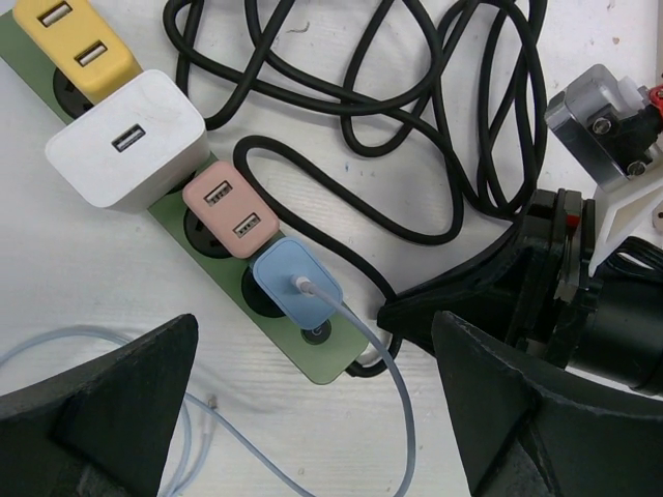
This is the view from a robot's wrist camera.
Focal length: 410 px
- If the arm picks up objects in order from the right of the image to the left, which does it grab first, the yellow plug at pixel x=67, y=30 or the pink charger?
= the pink charger
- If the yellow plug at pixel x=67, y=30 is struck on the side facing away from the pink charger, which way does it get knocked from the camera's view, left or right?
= right
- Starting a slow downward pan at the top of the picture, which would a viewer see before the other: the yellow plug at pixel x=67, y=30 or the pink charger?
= the yellow plug
